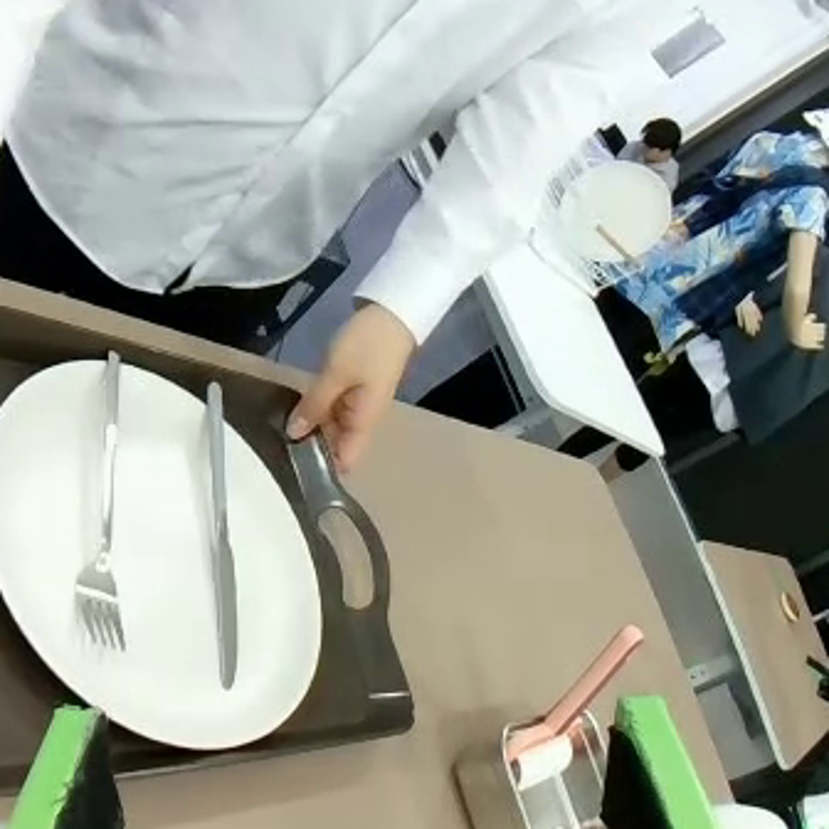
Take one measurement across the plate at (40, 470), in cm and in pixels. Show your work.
True size ≈ 25.3 cm
Opposite edges: (1, 408), (298, 705)
Size in the image = sqrt((298 - 1)^2 + (705 - 408)^2) = 420 px
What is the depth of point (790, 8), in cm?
399.5
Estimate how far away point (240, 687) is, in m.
0.530
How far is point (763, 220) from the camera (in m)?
1.851
